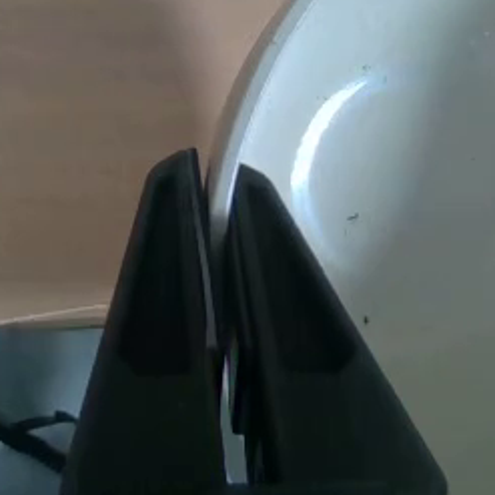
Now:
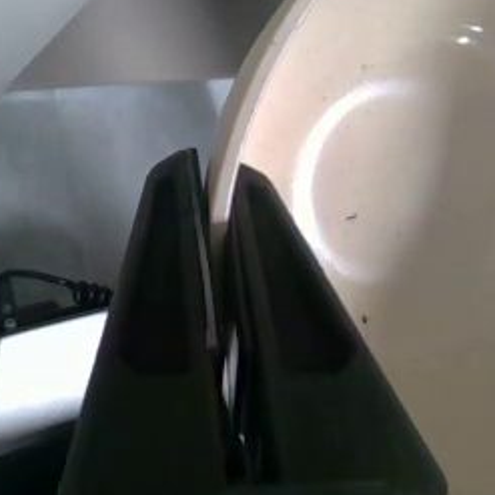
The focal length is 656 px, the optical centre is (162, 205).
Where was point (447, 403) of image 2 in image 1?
out of view
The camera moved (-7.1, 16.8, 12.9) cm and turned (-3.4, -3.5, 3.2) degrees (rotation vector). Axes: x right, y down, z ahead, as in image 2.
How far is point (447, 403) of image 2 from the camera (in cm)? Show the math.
Same point in image 1: out of view, so can't triangulate
Depth ≈ 15.4 cm
